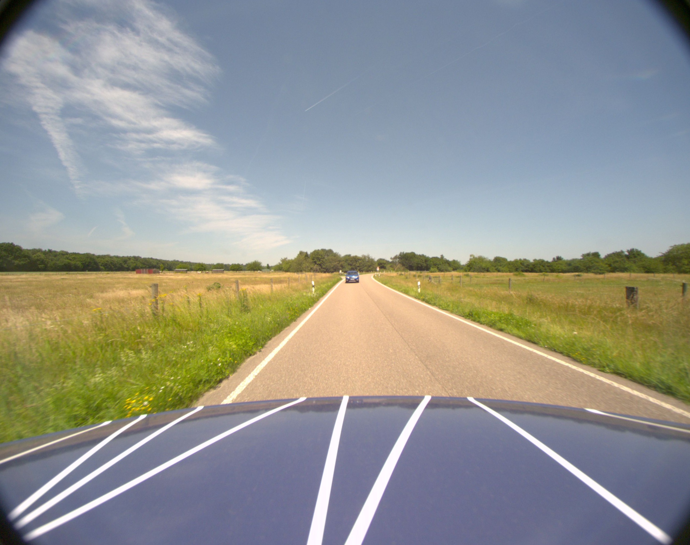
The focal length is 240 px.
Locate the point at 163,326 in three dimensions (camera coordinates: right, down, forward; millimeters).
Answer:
(-4330, 1217, 5729)

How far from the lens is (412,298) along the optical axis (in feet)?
51.5

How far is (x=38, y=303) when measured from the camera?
13.6 meters

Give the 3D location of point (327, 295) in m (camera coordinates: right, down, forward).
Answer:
(-1.41, 1.46, 17.65)

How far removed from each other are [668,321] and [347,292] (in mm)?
16158

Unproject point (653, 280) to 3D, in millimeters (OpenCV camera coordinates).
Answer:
(50863, 865, 40110)

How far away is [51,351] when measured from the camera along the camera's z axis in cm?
389

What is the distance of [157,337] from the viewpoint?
17.1ft

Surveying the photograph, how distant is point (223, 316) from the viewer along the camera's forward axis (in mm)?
7841

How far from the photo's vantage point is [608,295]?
21019 mm

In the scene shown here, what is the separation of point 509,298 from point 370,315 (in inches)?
396

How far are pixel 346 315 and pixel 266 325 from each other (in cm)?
344

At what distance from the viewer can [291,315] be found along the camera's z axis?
853 centimetres

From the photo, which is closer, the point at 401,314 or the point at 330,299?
the point at 401,314

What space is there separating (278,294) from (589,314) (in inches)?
555

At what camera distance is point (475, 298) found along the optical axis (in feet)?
57.4

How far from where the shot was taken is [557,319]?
9442 mm

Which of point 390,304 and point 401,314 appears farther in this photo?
point 390,304

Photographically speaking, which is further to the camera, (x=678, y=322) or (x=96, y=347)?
(x=678, y=322)

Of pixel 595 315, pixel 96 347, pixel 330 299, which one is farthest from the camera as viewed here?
pixel 330 299

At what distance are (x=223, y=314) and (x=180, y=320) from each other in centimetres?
209

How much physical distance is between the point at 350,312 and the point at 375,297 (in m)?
5.84

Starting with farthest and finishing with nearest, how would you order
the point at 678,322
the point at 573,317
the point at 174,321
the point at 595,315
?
the point at 573,317
the point at 595,315
the point at 678,322
the point at 174,321
